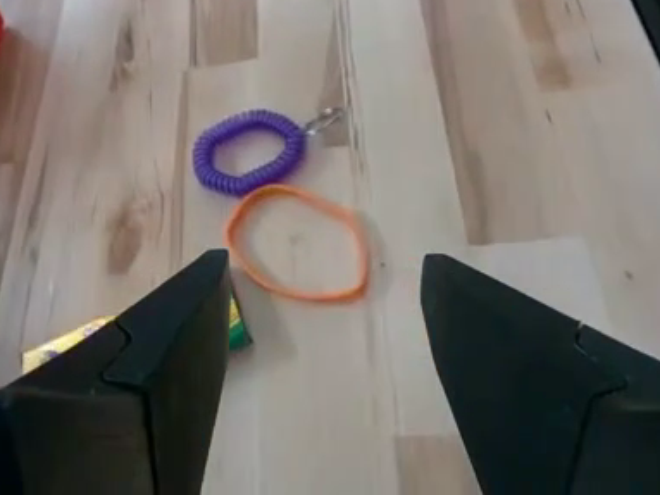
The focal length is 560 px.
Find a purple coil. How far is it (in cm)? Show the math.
Position in the image: (254, 121)
Opposite edges: (196, 172), (302, 130)
Apparent size = sqrt((302 - 196)^2 + (172 - 130)^2) = 114 px
Physical size ≈ 5.5 cm
Distance from the camera = focal length * physical size / apparent size = 560 * 5.5 / 114 = 27.0 cm
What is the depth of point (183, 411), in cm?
7.4
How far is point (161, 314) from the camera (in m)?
0.08
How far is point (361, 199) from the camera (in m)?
0.25
